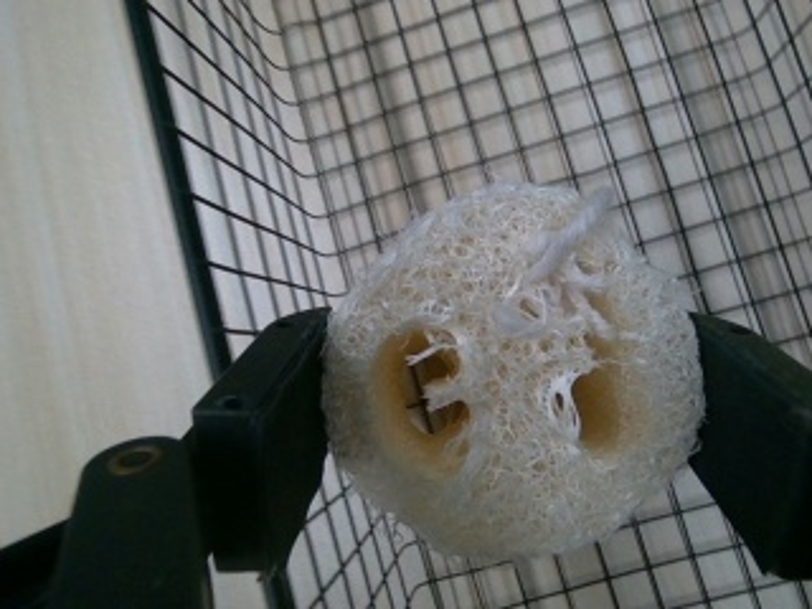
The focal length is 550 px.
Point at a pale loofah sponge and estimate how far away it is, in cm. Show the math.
Pixel: (513, 381)
Endpoints: (367, 495), (649, 267)
Span in the image = sqrt((649 - 367)^2 + (495 - 267)^2) = 363 px
Actual span: about 5.1 cm
Distance from the camera = focal length * actual span / span in the image = 550 * 5.1 / 363 = 7.7 cm
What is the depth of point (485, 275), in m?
0.071
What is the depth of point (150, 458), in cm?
6.3
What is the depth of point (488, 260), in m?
0.071
